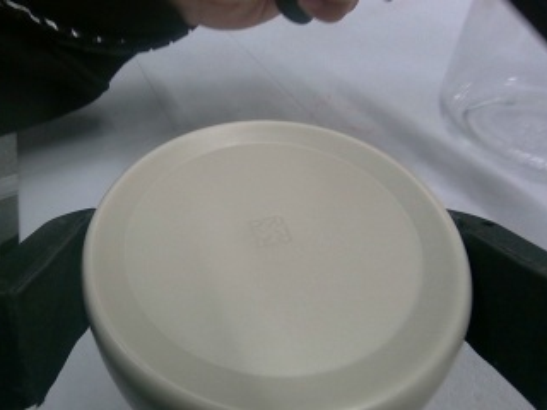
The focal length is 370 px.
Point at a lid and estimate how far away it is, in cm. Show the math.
Position in the image: (270, 248)
Opposite edges: (84, 265), (467, 265)
Span in pixels = 467 - 84 = 383 px
Real span ≈ 7.5 cm
Depth = focal length × real span / span in pixels = 370 × 7.5 / 383 = 7.2 cm
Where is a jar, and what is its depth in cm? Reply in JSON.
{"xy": [527, 120], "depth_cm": 24.7}
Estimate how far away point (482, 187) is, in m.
0.210
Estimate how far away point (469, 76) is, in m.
0.285
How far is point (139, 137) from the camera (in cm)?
26.1
